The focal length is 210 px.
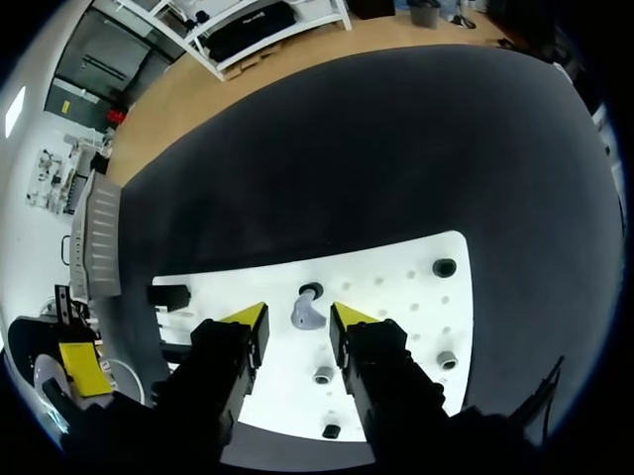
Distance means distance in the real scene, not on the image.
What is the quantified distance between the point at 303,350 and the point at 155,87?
3.974 metres

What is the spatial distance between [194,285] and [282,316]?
91 mm

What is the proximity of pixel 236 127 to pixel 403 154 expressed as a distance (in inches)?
6.23

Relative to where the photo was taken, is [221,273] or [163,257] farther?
[163,257]

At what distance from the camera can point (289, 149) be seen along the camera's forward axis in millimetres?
157

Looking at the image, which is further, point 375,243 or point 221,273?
point 221,273

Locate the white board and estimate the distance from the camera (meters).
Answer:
(396,287), 0.112 meters

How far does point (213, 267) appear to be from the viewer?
0.170 meters

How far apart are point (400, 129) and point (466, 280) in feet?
0.366

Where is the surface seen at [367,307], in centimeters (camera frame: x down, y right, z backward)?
(4.6, 3.7, -11.6)

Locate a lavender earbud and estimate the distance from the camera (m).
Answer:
(308, 315), 0.097 m

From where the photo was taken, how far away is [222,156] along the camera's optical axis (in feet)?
0.607

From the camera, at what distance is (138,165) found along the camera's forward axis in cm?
174.1

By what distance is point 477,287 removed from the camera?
97mm

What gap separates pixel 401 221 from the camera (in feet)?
0.399

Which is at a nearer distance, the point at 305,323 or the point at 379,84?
the point at 305,323

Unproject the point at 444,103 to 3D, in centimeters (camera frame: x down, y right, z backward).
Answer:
(-10.1, 11.0, -11.6)

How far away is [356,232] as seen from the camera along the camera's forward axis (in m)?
0.131

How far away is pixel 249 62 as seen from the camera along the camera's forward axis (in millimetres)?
1282
